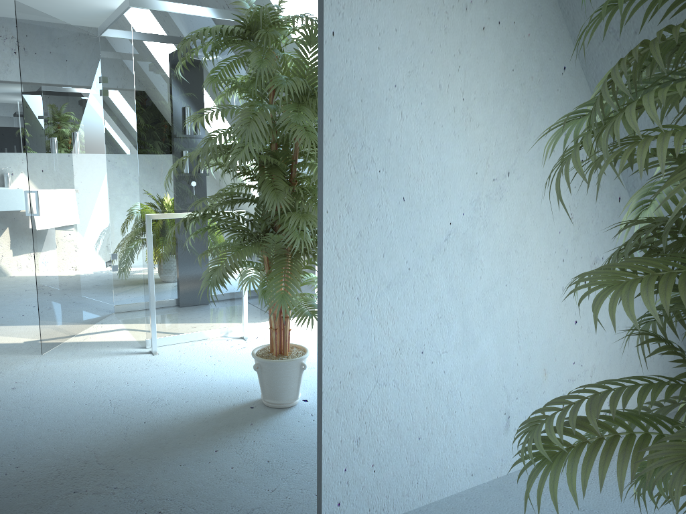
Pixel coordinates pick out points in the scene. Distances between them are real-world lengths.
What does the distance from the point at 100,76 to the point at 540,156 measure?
4.89ft

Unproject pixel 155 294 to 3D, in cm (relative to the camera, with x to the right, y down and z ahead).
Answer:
(-47, 10, 150)

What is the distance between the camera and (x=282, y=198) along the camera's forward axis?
1646 mm

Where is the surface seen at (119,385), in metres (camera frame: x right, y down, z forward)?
(-0.56, 0.32, 1.49)

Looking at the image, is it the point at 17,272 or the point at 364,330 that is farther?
the point at 364,330

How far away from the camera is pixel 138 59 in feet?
4.59

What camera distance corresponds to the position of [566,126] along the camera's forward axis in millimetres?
1329

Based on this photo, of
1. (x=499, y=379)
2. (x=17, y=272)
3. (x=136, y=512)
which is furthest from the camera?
(x=499, y=379)

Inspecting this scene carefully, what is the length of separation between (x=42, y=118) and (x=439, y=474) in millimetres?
1672

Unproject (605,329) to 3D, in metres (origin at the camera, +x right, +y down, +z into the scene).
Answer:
(1.11, 0.31, 2.50)

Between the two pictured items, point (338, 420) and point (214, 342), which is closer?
point (214, 342)

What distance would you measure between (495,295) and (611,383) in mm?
1060

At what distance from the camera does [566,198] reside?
7.37 ft

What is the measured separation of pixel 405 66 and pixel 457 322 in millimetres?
866

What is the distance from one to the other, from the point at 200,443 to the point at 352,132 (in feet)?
3.18

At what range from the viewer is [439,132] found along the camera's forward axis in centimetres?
188

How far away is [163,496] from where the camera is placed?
62.6 inches

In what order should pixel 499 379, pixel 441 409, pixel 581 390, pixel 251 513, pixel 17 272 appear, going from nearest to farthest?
pixel 581 390 → pixel 17 272 → pixel 251 513 → pixel 441 409 → pixel 499 379

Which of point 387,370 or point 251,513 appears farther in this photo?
point 387,370

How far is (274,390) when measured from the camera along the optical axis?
1.72 metres

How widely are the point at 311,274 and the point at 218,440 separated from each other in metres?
0.53

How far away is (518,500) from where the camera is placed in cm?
212

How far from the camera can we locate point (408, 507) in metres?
2.05
